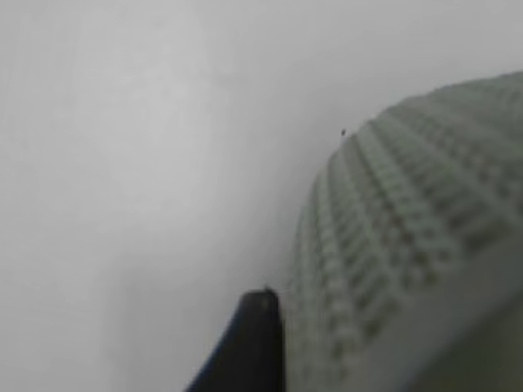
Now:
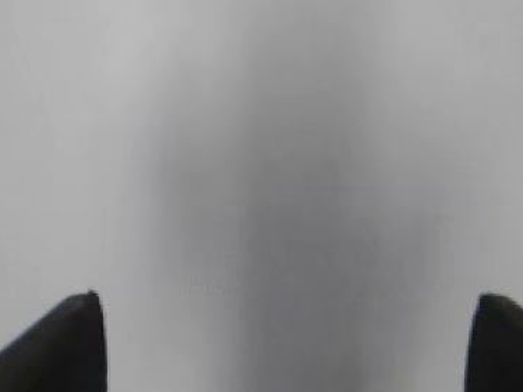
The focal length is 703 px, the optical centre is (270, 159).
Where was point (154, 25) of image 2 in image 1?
out of view
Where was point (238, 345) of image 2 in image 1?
out of view
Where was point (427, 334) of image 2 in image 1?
out of view
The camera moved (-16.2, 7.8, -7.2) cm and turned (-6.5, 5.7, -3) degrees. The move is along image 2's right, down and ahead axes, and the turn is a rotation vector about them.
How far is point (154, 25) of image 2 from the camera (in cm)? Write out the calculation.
Same point in image 1: out of view, so can't triangulate
Estimated depth ~ 29.6 cm
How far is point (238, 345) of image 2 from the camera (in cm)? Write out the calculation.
Same point in image 1: out of view, so can't triangulate
Estimated depth ~ 32.5 cm
